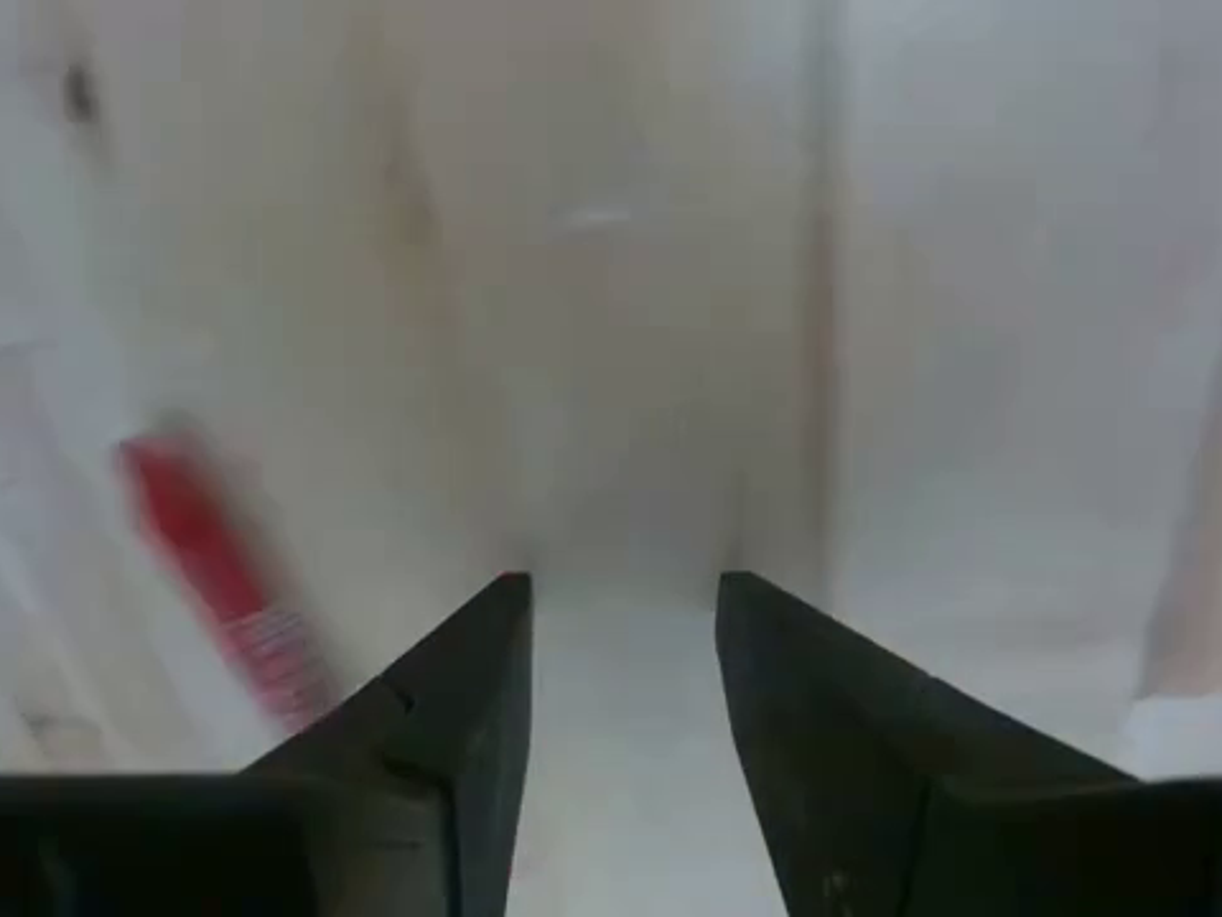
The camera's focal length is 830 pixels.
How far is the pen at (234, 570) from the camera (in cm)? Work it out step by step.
True size ≈ 1.0 cm
Edges: (197, 595), (258, 556)
Size in the image = sqrt((258 - 197)^2 + (595 - 556)^2) = 72 px
Depth = focal length * true size / size in the image = 830 * 1.0 / 72 = 11.5 cm
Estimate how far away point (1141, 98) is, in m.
0.08
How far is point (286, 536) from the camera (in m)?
0.11
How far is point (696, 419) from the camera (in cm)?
10.1
